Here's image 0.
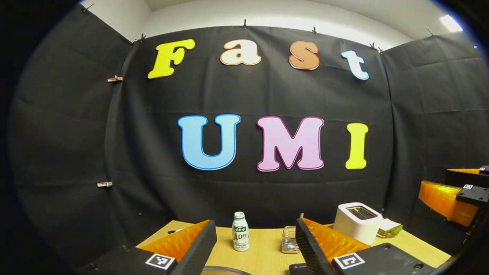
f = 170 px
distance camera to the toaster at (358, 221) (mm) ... 394
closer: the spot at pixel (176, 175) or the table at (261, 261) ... table at (261, 261)
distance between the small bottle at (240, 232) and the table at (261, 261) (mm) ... 157
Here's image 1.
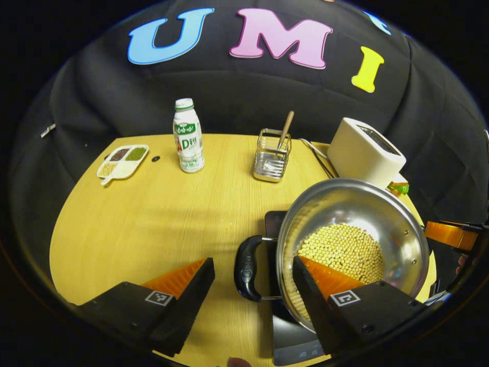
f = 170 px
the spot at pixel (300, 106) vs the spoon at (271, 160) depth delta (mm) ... 182
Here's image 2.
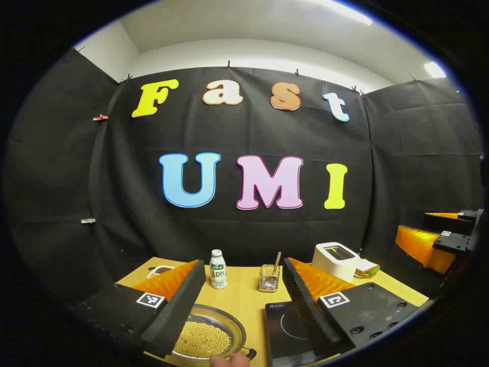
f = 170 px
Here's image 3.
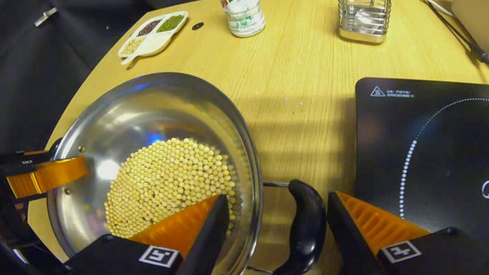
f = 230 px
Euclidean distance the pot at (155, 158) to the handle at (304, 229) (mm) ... 199
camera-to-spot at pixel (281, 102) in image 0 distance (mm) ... 852
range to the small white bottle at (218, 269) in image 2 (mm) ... 517
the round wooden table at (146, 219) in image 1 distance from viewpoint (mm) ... 296
